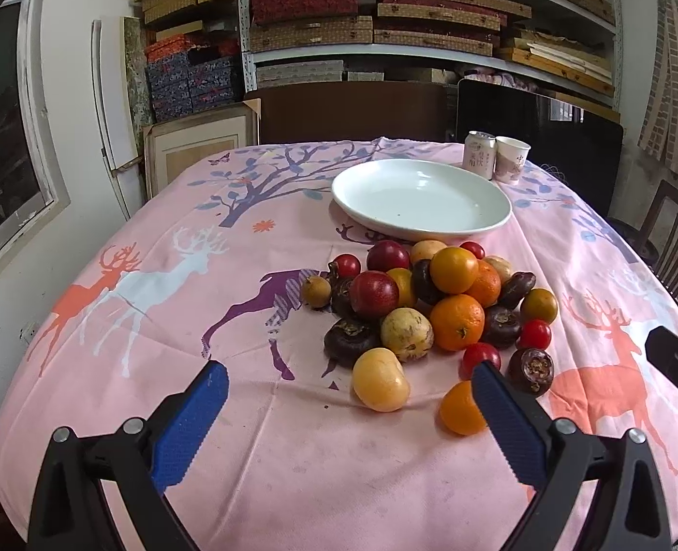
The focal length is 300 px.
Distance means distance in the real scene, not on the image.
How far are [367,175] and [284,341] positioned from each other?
0.33 metres

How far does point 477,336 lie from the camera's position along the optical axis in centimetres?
20.9

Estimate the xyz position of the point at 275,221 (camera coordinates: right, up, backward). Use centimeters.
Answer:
(-8.7, 7.4, -39.9)

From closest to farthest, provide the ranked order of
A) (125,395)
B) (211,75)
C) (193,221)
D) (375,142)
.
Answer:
(125,395)
(193,221)
(375,142)
(211,75)

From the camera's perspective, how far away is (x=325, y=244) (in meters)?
0.35

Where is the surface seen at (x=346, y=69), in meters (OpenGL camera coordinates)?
(0.024, 0.959, -1.147)

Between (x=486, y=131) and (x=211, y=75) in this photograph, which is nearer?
(x=486, y=131)

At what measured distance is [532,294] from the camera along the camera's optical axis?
229 millimetres

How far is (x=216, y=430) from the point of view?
0.587 ft

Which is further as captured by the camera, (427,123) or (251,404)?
(427,123)

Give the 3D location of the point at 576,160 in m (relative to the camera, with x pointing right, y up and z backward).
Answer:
(1.142, 0.568, -1.019)

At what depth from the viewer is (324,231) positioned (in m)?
0.37

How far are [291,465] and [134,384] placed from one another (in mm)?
154

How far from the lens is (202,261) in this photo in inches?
13.38

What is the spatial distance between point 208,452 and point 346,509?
0.328 feet

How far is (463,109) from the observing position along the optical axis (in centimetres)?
102.4

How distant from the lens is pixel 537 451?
5.6cm

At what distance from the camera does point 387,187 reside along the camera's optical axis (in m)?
0.47

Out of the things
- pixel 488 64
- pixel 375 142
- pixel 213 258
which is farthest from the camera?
pixel 488 64

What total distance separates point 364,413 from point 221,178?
21.62 inches

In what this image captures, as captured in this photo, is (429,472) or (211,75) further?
(211,75)

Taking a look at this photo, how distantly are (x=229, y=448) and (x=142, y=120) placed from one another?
1714mm

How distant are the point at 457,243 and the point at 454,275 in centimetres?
12.6
